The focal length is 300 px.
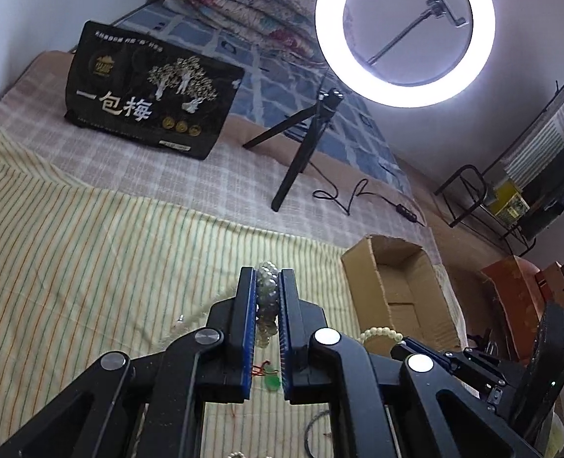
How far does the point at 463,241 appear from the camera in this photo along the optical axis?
187.1cm

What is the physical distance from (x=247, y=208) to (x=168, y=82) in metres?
0.211

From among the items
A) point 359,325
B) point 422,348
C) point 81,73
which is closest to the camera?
point 422,348

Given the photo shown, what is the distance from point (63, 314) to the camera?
21.9 centimetres

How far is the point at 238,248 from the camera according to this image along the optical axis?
1.269ft

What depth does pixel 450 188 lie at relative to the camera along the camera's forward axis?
7.282ft

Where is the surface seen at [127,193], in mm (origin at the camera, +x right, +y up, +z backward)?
(-189, 41, -337)

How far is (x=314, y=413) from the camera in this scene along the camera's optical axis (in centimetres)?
30.2

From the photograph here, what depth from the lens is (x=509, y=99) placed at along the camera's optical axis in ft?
5.327

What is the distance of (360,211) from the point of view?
0.610 m

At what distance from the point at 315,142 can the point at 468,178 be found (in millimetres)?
2157

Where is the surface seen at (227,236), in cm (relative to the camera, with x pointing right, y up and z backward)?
(-7.0, -1.0, -38.7)

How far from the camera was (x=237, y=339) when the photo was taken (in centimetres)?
8.1

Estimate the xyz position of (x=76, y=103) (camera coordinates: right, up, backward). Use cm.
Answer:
(-27.8, 16.4, -31.5)

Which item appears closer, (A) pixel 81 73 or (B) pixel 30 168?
(B) pixel 30 168

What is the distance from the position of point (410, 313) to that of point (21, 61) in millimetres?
792

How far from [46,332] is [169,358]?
0.758ft

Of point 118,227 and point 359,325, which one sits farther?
point 359,325

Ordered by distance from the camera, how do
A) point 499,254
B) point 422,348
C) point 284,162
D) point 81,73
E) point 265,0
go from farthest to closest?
point 499,254 → point 265,0 → point 284,162 → point 81,73 → point 422,348

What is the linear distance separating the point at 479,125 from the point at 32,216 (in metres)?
2.481

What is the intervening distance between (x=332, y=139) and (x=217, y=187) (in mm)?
474

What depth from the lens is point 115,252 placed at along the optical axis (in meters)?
0.287

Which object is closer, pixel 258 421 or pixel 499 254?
pixel 258 421
